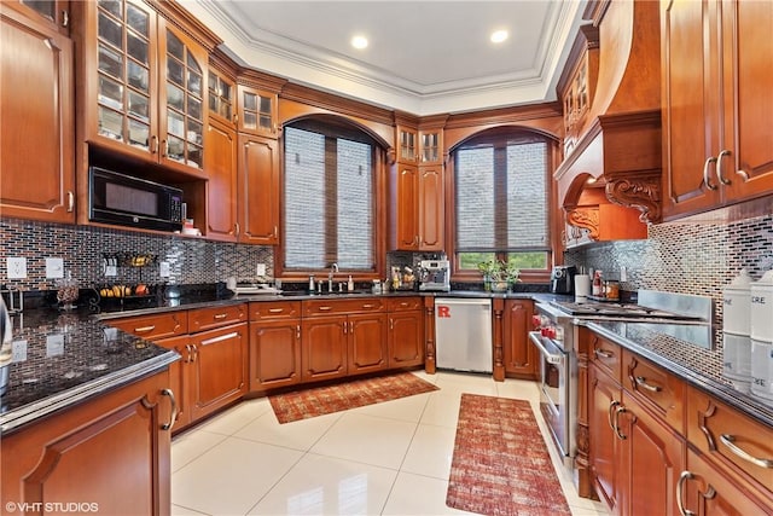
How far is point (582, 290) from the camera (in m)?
2.982
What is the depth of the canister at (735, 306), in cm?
133.1
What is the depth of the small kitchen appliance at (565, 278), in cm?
351.0
